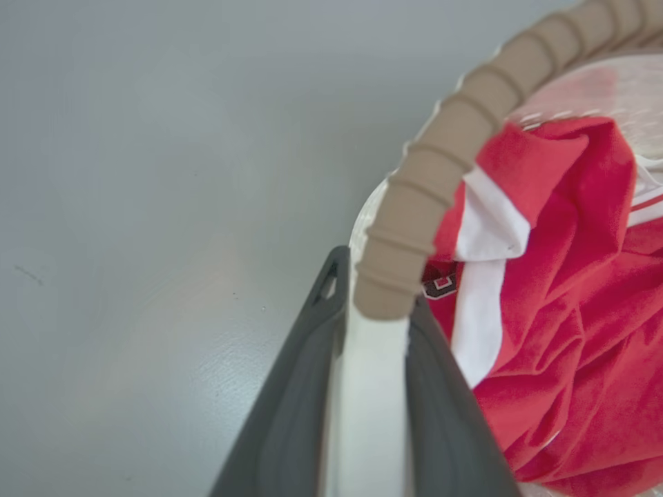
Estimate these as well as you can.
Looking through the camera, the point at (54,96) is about 16.7 cm away.
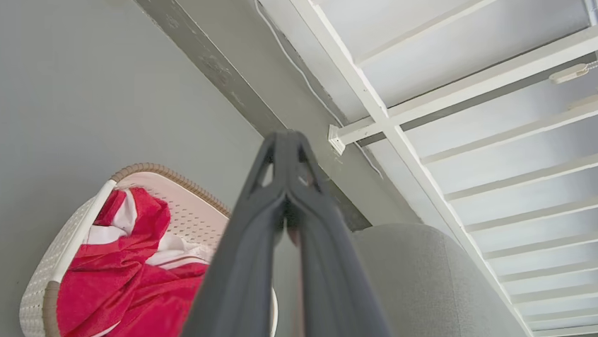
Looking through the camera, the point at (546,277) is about 144.5 cm away.
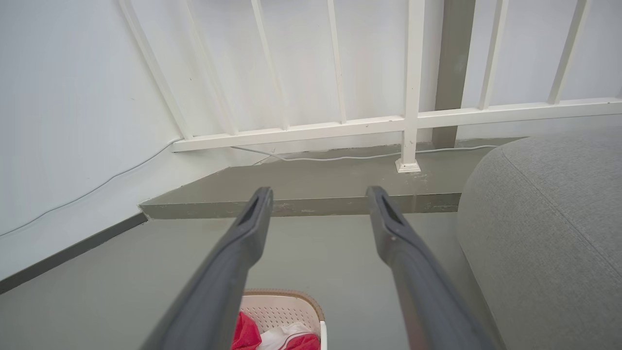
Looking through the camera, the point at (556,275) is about 25.8 cm away.
